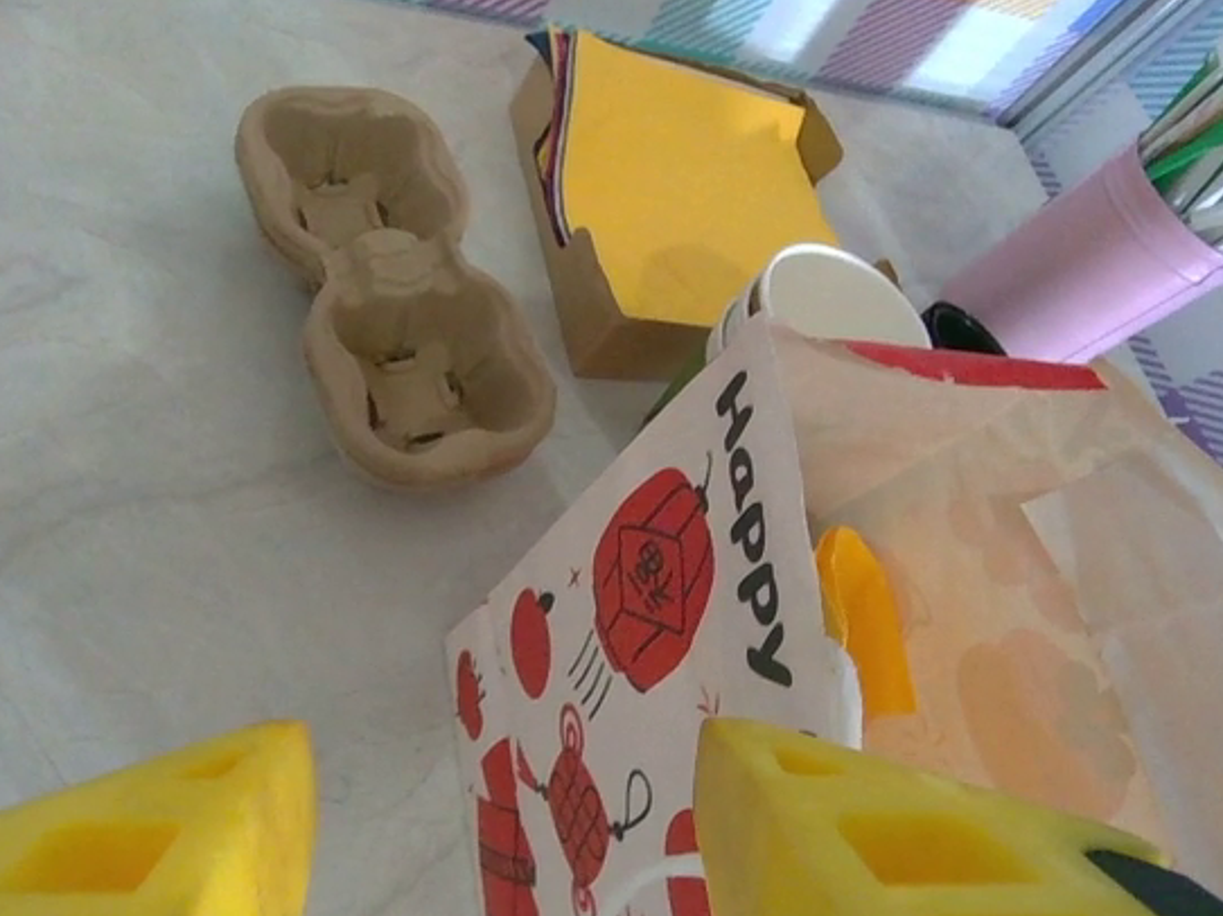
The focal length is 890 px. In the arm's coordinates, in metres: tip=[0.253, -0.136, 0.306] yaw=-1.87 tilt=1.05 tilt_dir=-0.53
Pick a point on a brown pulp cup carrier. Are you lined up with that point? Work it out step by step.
Brown pulp cup carrier: pixel (427, 364)
Spot straight below the gripper: (206, 913)
Gap right in the image ≈ 0.065 m
Gap up in the image ≈ 0.241 m
Image right, in the arm's axes = (cos(yaw), sin(yaw)) = (cos(-1.87), sin(-1.87)) = (-0.295, -0.956)
Image up, in the arm's axes = (-sin(yaw), cos(yaw)) = (0.956, -0.295)
Move = gap right × image right + gap up × image up = 0.065 × (-0.295, -0.956) + 0.241 × (0.956, -0.295) = (0.211, -0.133) m
Goal = tip + move = (0.253, -0.136) + (0.211, -0.133) = (0.464, -0.269) m
Length of the move = √(0.211² + (-0.133)²) = 0.249 m
Lined up (within 0.02 m)? 0.249 ≥ 0.02, so no
